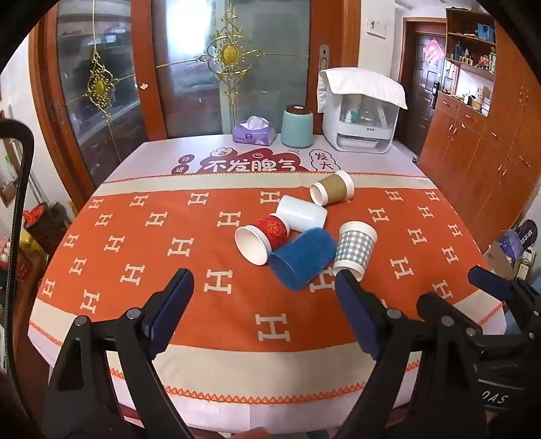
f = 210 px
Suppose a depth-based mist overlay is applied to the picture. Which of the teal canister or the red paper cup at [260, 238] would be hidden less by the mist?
The red paper cup.
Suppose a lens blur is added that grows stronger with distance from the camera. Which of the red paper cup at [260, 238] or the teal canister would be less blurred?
The red paper cup.
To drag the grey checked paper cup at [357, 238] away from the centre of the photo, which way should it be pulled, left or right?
Right.
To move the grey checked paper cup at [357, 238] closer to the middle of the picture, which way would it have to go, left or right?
Left.
